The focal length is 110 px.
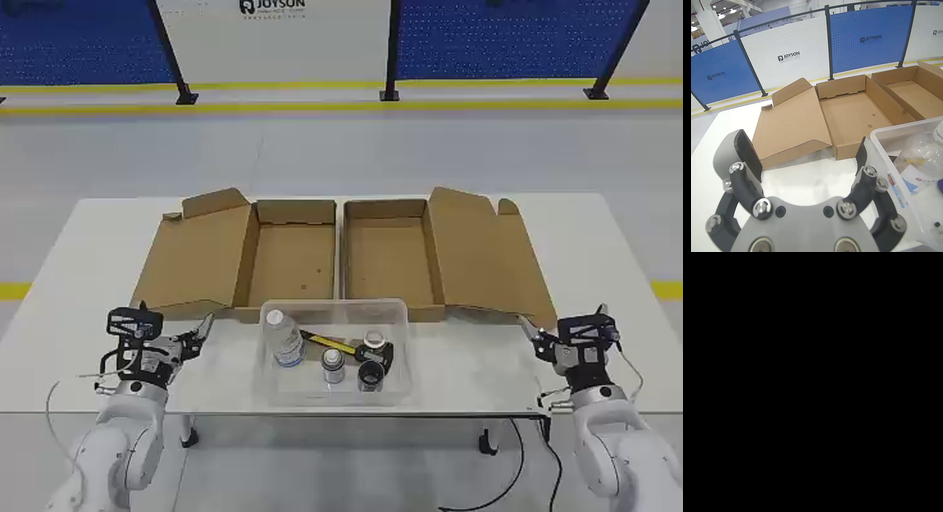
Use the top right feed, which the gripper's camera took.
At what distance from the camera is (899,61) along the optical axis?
7.966 feet

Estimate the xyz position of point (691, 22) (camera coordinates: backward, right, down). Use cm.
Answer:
(-183.9, -256.7, -217.1)

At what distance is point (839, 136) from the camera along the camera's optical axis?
14.41 inches

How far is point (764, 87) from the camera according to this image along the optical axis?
2368 mm

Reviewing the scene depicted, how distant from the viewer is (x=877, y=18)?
186.3 centimetres

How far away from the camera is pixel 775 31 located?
5.847 feet

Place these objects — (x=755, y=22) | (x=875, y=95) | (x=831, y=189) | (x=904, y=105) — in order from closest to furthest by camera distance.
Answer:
(x=831, y=189) < (x=904, y=105) < (x=875, y=95) < (x=755, y=22)

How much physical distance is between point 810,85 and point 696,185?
52.7 cm

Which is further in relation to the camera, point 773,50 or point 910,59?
point 910,59

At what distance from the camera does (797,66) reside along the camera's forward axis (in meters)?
2.214

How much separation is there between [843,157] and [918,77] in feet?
1.694

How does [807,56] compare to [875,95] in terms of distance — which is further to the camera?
[807,56]

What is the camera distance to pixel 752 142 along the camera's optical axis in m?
0.379

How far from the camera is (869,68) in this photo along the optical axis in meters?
2.482

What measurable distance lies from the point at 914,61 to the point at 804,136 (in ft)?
10.658

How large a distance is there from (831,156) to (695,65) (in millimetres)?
3016

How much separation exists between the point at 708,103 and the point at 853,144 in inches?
137.91

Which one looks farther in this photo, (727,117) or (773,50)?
(773,50)

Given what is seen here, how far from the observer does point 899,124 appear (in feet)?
1.147

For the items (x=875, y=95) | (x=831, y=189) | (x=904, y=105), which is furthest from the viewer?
(x=875, y=95)

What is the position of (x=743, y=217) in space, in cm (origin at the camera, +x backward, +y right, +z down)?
(-22.8, -16.9, 21.2)

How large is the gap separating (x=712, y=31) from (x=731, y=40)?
1.868ft

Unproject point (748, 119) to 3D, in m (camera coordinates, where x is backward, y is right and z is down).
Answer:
(-0.490, -0.315, -0.032)
